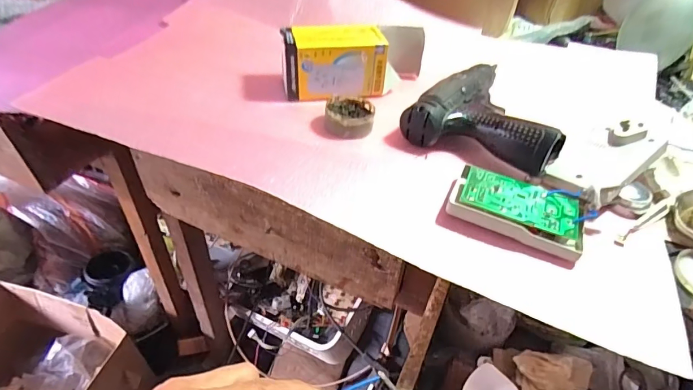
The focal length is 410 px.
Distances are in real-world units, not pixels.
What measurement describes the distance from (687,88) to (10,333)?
135.8cm

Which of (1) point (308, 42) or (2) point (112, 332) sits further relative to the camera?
(2) point (112, 332)

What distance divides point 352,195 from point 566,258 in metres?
0.188

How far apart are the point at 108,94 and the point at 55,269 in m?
0.901

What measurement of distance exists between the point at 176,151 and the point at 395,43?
0.305m

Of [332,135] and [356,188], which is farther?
[332,135]

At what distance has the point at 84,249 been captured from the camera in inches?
43.73

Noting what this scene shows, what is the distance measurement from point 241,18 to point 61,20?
0.825 feet

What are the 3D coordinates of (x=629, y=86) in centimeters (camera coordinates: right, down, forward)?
(35.3, -13.5, 51.0)

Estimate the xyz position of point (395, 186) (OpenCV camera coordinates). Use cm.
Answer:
(4.7, -0.8, 39.1)

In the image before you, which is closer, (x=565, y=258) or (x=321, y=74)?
(x=565, y=258)

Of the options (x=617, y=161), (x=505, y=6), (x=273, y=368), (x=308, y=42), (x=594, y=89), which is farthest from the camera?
(x=273, y=368)

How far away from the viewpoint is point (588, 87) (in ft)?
1.696

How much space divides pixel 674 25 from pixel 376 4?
0.385 m

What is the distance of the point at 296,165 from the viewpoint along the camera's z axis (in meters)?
0.395

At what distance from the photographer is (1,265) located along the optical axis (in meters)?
1.052

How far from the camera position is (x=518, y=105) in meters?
0.490

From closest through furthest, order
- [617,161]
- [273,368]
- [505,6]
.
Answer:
[617,161] → [505,6] → [273,368]

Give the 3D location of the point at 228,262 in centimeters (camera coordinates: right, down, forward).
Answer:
(-28.5, 16.4, 99.2)

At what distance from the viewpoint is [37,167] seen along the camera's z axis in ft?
1.936

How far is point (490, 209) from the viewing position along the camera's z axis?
0.352m

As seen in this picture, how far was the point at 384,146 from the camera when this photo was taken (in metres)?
0.432

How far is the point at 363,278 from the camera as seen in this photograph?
1.662 feet
